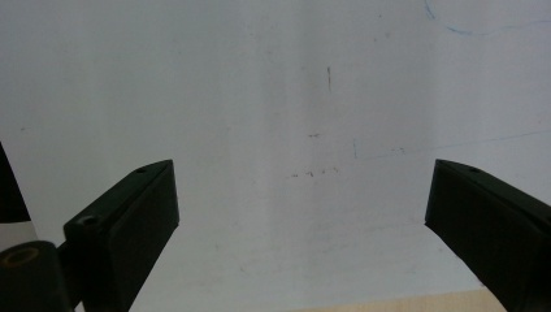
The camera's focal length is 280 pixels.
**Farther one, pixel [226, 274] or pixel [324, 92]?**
pixel [226, 274]

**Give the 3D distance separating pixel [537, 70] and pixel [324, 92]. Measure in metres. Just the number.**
0.139

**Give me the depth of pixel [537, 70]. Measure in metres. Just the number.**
0.183

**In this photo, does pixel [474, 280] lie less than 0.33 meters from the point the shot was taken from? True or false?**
True.

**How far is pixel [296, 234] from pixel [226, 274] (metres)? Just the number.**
0.066

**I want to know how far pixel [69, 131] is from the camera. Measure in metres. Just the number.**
0.199

